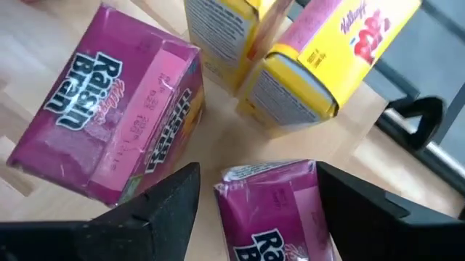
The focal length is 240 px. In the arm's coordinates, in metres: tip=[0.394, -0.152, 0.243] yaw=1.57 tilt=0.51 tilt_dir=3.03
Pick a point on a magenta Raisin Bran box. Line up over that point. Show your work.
Magenta Raisin Bran box: pixel (267, 192)
Spot straight below the gripper: (259, 170)
Offset right in the picture ≈ -0.001 m
Offset up in the picture ≈ -0.007 m
Picture right, in the arm's axes = (cos(yaw), sin(yaw)) = (cos(1.57), sin(1.57)) = (0.001, 1.000)
Picture up, in the arm's axes = (-sin(yaw), cos(yaw)) = (-1.000, 0.001)
Move = offset right × picture right + offset up × picture up = -0.001 × (0.001, 1.000) + (-0.007) × (-1.000, 0.001) = (0.007, -0.001) m
Target = tip + move = (0.394, -0.152) + (0.007, -0.001) = (0.401, -0.153) m
Length of the move = √(0.007² + (-0.001)²) = 0.007 m
Lined up to begin with (within 0.02 m)? 0.007 < 0.02, so yes
